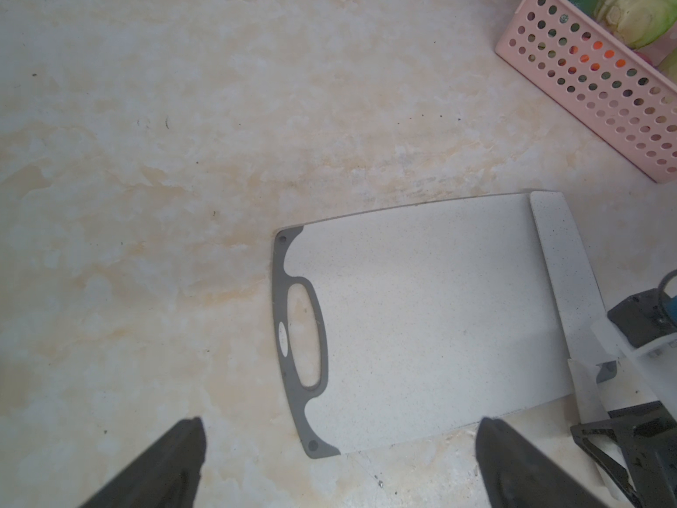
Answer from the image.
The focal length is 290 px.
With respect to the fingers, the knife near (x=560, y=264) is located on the right.
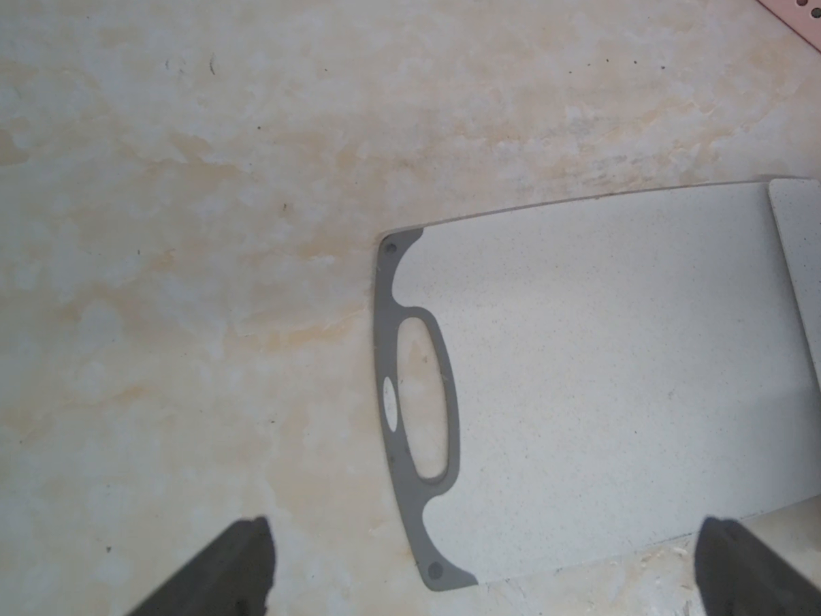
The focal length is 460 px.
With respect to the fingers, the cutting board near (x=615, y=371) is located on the right.
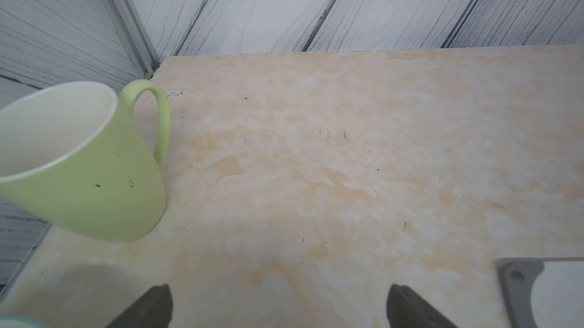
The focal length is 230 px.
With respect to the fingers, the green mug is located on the left.
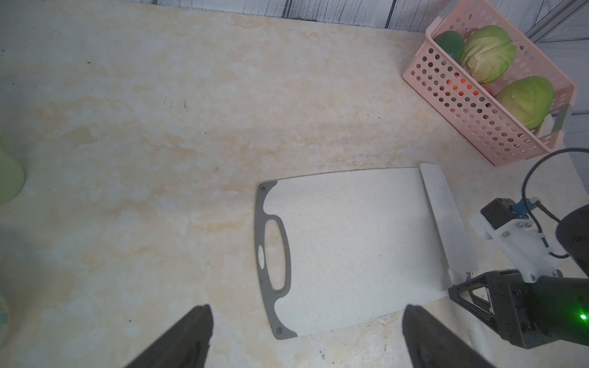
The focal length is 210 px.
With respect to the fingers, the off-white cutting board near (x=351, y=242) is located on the right.
